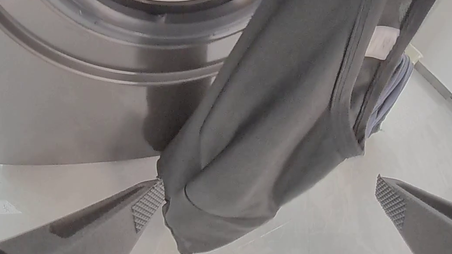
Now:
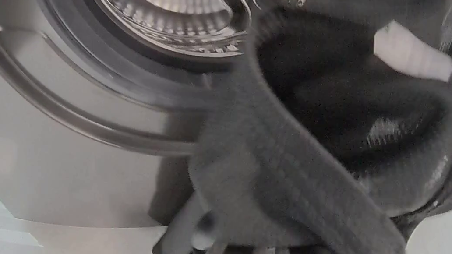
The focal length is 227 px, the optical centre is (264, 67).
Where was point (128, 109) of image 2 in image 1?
[95, 43]
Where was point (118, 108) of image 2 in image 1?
[86, 42]
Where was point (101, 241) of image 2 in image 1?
[73, 177]
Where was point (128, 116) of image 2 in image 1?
[95, 49]
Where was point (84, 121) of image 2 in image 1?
[58, 55]
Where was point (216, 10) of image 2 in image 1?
out of view
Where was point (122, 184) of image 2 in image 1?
[90, 115]
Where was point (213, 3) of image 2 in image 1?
out of view
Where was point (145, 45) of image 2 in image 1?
out of view
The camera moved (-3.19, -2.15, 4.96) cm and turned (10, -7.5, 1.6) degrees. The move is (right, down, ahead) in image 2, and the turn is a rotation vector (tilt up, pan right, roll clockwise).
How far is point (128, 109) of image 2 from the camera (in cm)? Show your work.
Same point in image 1: (95, 43)
Lens distortion: too large to triangulate
Depth: about 19.4 cm
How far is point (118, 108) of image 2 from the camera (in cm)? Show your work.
Same point in image 1: (86, 42)
Lens distortion: too large to triangulate
Depth: about 18.9 cm
